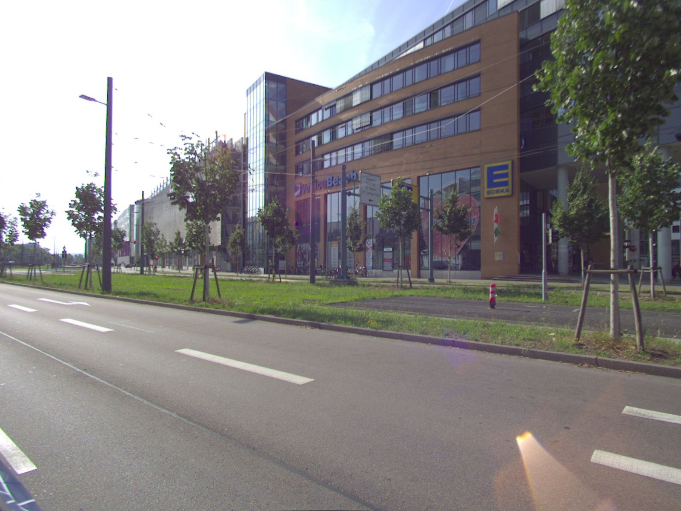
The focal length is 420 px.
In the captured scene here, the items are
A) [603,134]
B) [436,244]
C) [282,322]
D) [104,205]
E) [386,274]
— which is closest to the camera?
[603,134]

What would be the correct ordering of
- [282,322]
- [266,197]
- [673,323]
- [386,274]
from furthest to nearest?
[266,197]
[386,274]
[673,323]
[282,322]

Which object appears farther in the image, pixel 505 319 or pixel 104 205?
pixel 104 205

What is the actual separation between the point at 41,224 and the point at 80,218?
1190 cm

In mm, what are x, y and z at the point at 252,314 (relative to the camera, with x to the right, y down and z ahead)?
(-2234, 1445, 10680)

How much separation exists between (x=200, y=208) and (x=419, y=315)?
26.8ft

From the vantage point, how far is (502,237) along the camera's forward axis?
126ft

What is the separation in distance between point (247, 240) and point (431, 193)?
28086 mm

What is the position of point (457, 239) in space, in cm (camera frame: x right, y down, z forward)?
(943, -127, 3461)

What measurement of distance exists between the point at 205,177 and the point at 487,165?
102 ft

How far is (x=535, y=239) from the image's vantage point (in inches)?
1643

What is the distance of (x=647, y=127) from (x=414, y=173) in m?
38.9

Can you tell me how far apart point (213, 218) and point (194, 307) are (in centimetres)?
328

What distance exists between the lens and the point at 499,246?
38.5 meters

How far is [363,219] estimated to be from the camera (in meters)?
49.9

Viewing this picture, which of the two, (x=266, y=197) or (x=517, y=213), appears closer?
(x=517, y=213)

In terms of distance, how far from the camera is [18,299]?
17.7 meters

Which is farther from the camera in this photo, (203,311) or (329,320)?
(203,311)

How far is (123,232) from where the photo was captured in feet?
177

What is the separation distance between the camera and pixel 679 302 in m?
15.9

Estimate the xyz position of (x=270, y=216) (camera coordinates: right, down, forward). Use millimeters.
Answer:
(-5040, -2747, 30462)

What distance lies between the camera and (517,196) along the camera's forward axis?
123 feet

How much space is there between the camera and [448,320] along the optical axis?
1093cm
